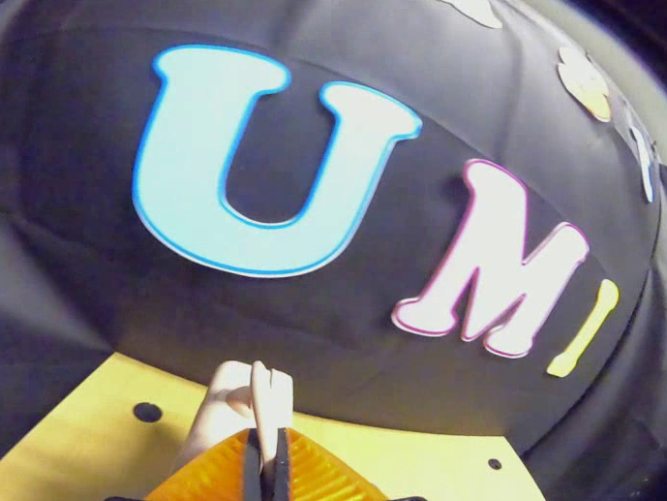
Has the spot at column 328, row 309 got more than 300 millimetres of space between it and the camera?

Yes.

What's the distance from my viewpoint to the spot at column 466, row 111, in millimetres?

The spot at column 466, row 111 sits about 379 millimetres away.

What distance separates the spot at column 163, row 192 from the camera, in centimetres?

Approximately 32.3 centimetres.

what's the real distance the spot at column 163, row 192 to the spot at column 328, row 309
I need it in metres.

Best guess: 0.285 metres.

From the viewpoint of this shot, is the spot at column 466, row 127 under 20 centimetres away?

No.

